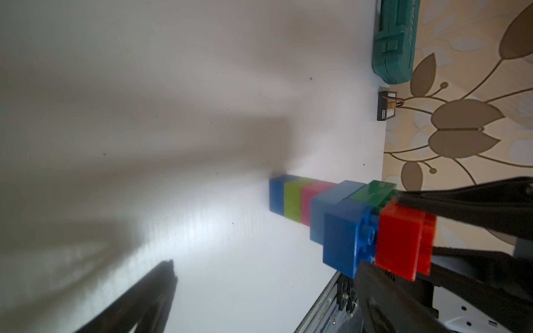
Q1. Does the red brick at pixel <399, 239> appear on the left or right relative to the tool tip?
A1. Right.

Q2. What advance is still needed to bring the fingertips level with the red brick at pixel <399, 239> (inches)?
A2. 0.6 inches.

